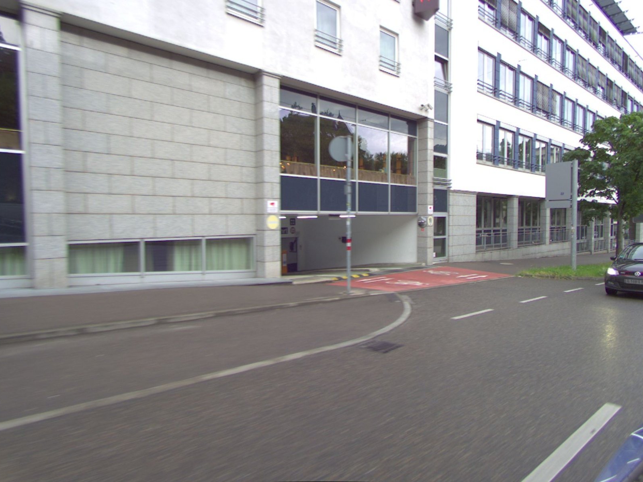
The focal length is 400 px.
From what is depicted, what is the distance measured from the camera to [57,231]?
341 inches

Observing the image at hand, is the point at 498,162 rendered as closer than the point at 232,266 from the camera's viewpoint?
No

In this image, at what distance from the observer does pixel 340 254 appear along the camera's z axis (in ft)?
73.0

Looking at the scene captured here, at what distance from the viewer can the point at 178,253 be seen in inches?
445

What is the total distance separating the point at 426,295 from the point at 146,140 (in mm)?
8034

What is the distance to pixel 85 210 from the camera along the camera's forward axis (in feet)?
30.9

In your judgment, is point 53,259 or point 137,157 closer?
point 53,259

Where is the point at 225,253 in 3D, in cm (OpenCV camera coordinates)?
(-294, 38, 1226)

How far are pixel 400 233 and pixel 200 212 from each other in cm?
1051

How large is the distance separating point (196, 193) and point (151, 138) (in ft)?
5.75

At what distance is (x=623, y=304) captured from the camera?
9007mm

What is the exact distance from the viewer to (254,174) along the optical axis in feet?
40.4

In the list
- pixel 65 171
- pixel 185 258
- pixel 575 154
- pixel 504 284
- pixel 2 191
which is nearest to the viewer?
pixel 2 191

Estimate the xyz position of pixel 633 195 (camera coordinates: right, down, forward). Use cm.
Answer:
(1406, -198, 1787)

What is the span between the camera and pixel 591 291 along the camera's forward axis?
1131cm

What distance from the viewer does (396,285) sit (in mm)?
11308

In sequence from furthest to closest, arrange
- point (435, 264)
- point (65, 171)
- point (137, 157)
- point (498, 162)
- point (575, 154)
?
point (498, 162), point (575, 154), point (435, 264), point (137, 157), point (65, 171)

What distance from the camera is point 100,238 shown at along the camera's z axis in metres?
9.65

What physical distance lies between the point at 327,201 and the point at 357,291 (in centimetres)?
524

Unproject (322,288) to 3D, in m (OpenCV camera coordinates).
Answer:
(0.04, 1.20, 10.51)

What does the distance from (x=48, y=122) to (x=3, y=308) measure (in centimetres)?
410

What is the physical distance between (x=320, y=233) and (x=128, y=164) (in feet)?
47.0

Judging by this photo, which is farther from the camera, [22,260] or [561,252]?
[561,252]
